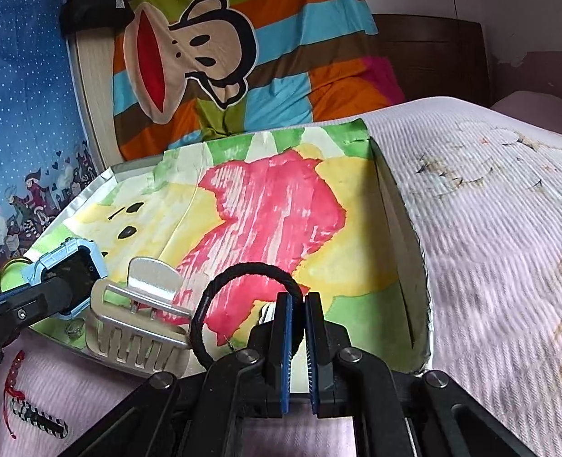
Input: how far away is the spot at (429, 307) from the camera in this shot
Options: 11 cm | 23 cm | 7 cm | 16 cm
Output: 11 cm
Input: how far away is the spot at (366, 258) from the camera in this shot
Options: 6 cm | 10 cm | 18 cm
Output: 18 cm
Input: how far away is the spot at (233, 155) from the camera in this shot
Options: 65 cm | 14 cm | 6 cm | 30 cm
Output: 30 cm
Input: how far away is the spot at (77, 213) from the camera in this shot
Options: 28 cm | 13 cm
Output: 28 cm
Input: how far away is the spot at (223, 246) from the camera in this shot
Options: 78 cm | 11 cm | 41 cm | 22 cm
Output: 22 cm
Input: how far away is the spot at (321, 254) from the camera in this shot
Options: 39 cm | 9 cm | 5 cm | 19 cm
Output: 19 cm
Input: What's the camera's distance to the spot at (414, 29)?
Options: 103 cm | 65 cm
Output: 103 cm
